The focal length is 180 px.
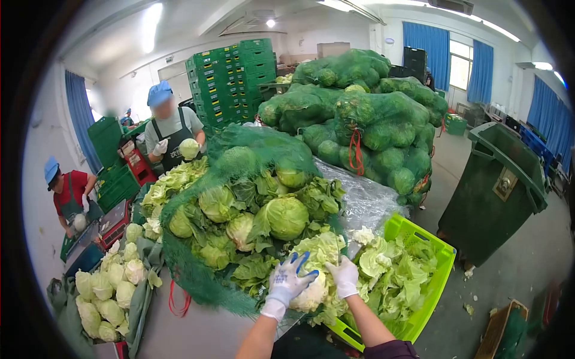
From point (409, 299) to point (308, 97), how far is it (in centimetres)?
116.5

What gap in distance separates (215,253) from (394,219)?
0.804 metres

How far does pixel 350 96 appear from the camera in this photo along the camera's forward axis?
28.71 inches

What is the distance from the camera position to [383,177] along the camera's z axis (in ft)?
3.002

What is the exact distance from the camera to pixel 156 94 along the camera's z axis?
829 millimetres

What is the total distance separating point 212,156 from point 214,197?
0.682 m

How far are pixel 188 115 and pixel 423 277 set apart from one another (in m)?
1.742

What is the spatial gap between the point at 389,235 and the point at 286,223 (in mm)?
586

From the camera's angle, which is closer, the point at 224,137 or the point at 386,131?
the point at 386,131

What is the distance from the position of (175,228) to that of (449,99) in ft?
22.474

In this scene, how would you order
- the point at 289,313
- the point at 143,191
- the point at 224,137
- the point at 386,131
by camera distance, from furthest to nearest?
the point at 224,137 > the point at 143,191 > the point at 386,131 > the point at 289,313

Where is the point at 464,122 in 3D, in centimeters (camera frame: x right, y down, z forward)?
(364.8, -149.7, 274.7)

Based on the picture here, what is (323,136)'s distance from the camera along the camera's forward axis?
1016 millimetres

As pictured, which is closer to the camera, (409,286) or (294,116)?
(409,286)

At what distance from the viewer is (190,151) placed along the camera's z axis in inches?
38.14

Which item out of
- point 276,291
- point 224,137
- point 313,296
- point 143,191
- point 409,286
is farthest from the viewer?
point 224,137

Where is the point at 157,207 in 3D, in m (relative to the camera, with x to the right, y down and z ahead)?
(-0.710, 0.091, 0.684)

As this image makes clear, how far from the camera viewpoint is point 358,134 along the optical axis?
2.681ft

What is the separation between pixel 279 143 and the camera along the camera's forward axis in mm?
1028

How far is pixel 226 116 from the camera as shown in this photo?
9.161ft

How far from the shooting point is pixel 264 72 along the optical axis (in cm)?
244.2

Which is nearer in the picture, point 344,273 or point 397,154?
point 344,273

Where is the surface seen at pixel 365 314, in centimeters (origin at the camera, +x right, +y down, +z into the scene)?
(15.0, 30.4, 35.2)
